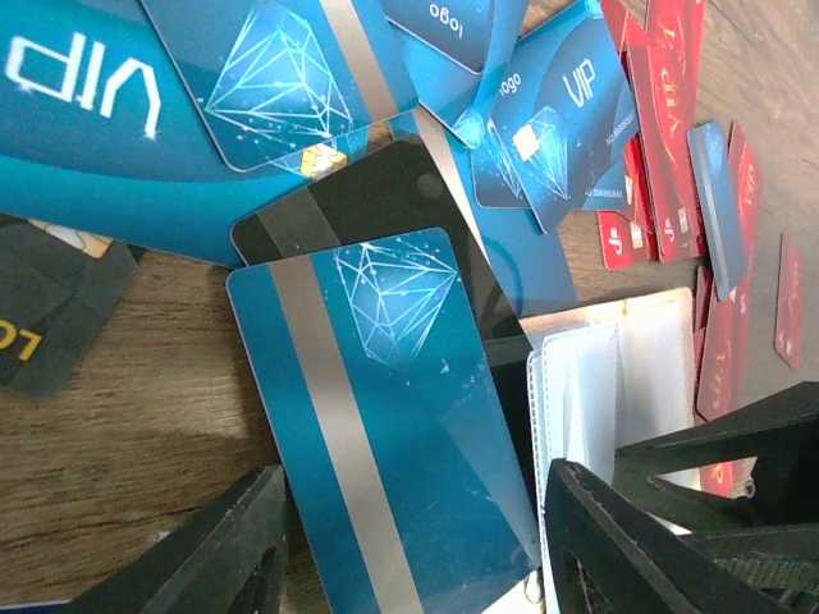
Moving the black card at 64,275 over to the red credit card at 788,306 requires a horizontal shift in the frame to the right.
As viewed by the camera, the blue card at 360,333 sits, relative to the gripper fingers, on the left.
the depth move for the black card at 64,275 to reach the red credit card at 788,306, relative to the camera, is farther
